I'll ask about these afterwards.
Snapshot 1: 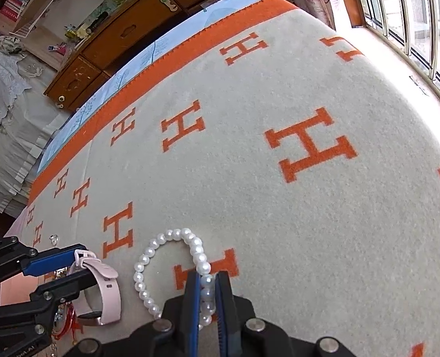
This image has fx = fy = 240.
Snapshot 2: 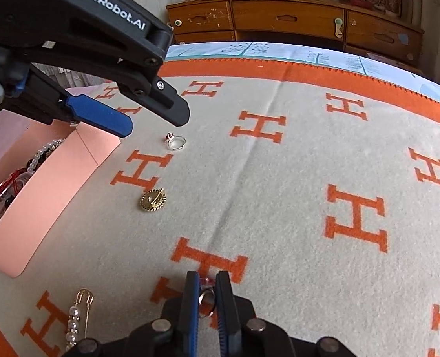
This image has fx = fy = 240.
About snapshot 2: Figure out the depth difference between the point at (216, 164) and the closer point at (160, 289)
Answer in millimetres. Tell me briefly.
Looks like 64 millimetres.

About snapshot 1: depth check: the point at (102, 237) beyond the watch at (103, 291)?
Yes.

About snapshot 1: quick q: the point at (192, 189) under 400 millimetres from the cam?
Yes.

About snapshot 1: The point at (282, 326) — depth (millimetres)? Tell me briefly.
Its depth is about 100 millimetres.

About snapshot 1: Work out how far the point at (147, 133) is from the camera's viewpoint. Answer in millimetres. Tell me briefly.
244 millimetres from the camera.

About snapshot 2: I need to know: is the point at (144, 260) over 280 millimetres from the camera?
No.

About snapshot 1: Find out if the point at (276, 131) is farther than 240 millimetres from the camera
No.

